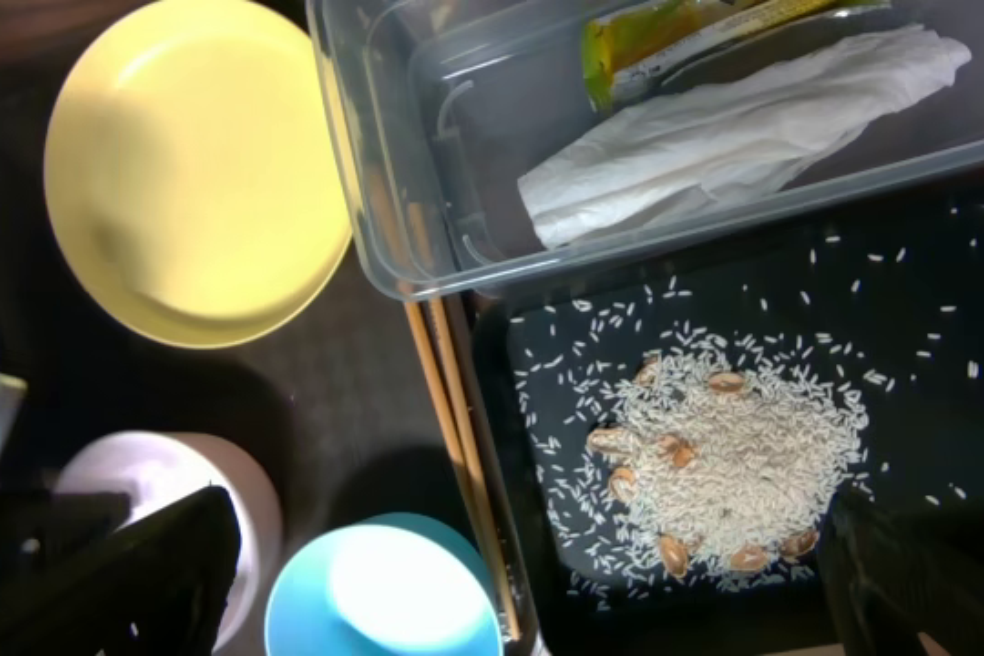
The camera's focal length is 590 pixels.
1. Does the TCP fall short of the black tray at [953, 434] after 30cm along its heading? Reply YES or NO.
NO
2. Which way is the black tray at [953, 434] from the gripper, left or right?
right
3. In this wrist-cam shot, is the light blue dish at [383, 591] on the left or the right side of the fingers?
left
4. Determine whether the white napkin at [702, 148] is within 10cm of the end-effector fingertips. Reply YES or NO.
NO
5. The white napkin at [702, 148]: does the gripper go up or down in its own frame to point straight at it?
up
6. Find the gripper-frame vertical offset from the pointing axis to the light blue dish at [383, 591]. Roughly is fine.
down by 20cm
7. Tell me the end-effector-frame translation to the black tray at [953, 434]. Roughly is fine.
right by 21cm / down by 10cm / forward by 17cm
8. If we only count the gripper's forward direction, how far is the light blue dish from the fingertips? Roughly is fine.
17cm
